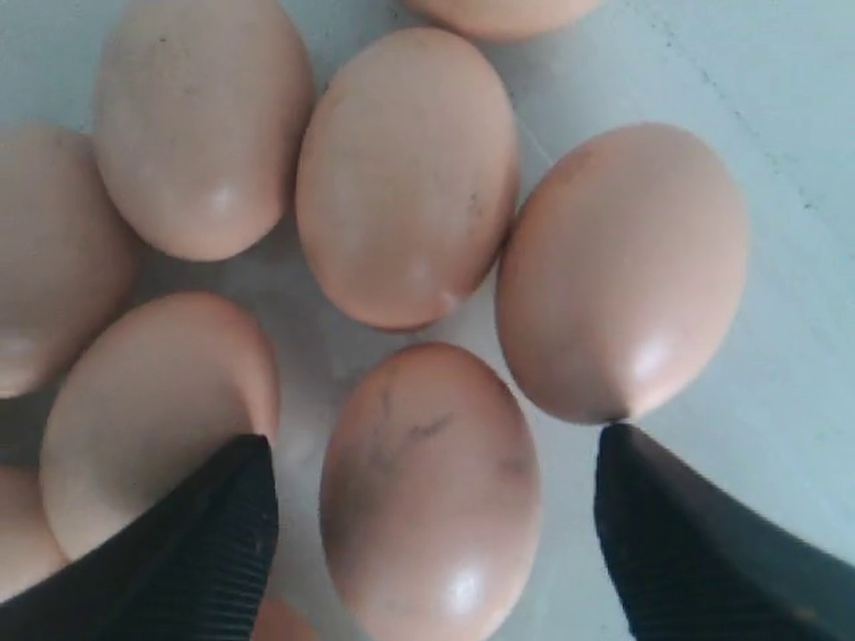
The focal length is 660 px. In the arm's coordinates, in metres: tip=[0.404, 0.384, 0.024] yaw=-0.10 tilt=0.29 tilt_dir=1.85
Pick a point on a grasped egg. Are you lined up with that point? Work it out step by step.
Grasped egg: at (432, 480)
Going straight down, the gripper lands at: (434, 478)
Error right in the picture ~ 0.001 m
Error up in the picture ~ 0.004 m
Picture right, in the arm's axes = (cos(yaw), sin(yaw)) = (cos(-0.10), sin(-0.10)) = (0.995, -0.100)
Picture up, in the arm's axes = (-sin(yaw), cos(yaw)) = (0.100, 0.995)
Move = error right * picture right + error up * picture up = 0.001 * (0.995, -0.100) + 0.004 * (0.100, 0.995) = (0.001, 0.004) m
Goal = tip + move = (0.404, 0.384) + (0.001, 0.004) = (0.405, 0.388) m
Length of the move = sqrt(0.001**2 + 0.004**2) = 0.004 m
Lined up (within 0.02 m)? 0.004 < 0.02, so yes
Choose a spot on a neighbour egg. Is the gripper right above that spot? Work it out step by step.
Neighbour egg: at (70, 253)
Going straight down, the gripper lands at: (434, 478)
Error right in the picture ~ -0.069 m
Error up in the picture ~ 0.038 m
Picture right, in the arm's axes = (cos(yaw), sin(yaw)) = (cos(-0.10), sin(-0.10)) = (0.995, -0.100)
Picture up, in the arm's axes = (-sin(yaw), cos(yaw)) = (0.100, 0.995)
Move = error right * picture right + error up * picture up = -0.069 * (0.995, -0.100) + 0.038 * (0.100, 0.995) = (-0.065, 0.045) m
Goal = tip + move = (0.404, 0.384) + (-0.065, 0.045) = (0.339, 0.429) m
Length of the move = sqrt((-0.065)**2 + 0.045**2) = 0.079 m
Lined up (within 0.02 m)? 0.079 >= 0.02, so no
